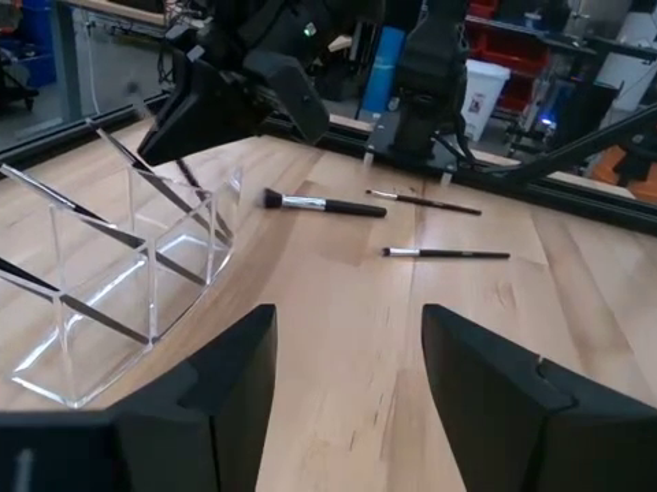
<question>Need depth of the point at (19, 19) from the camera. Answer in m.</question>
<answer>2.613m</answer>
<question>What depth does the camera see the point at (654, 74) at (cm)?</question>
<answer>321.1cm</answer>
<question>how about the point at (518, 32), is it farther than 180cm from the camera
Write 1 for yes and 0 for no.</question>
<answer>1</answer>
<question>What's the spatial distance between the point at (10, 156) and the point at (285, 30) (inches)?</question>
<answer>12.0in</answer>
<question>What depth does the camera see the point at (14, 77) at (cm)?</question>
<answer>252.9cm</answer>
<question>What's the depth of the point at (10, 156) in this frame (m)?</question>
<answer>0.407m</answer>
